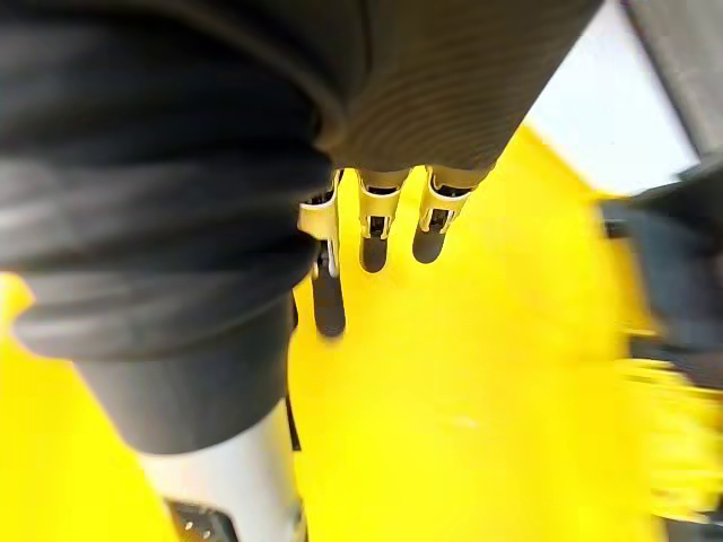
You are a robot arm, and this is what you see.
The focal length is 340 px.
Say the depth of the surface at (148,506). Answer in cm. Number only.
15
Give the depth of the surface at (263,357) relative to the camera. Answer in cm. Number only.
6
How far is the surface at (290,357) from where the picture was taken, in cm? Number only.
17
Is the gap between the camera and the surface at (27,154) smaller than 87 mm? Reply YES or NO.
YES
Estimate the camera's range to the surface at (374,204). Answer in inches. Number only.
5
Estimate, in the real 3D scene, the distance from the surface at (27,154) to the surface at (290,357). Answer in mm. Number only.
138
